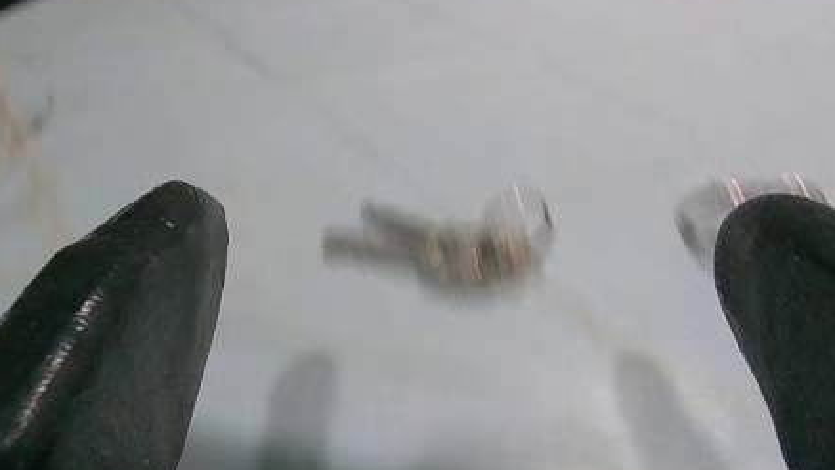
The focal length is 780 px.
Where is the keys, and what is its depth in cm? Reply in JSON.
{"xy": [449, 243], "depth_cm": 24.7}
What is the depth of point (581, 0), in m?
0.471
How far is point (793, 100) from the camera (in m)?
0.343
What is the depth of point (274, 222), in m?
0.260
